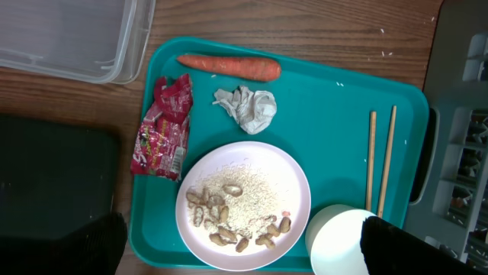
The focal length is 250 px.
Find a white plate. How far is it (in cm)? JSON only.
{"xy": [258, 155], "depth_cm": 33.9}
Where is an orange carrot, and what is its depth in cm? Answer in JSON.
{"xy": [260, 69], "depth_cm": 30.5}
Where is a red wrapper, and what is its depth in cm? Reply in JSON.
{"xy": [162, 140], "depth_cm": 30.1}
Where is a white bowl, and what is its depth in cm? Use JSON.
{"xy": [332, 235], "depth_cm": 38.7}
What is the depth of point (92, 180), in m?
0.305
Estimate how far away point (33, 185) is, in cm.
29.5
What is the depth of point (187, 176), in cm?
32.2
